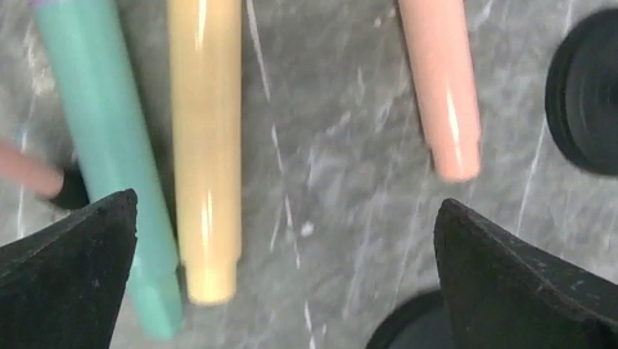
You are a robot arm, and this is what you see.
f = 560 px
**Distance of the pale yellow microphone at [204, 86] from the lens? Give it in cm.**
25.3 centimeters.

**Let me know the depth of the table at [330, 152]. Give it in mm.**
310 millimeters.

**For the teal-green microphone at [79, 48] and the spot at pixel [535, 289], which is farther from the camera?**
The teal-green microphone at [79, 48].

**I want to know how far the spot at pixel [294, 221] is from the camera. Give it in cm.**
31.1 centimeters.

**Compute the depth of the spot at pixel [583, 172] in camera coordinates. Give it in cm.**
36.3 centimeters.

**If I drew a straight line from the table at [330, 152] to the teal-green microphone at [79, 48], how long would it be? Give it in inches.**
5.6 inches.

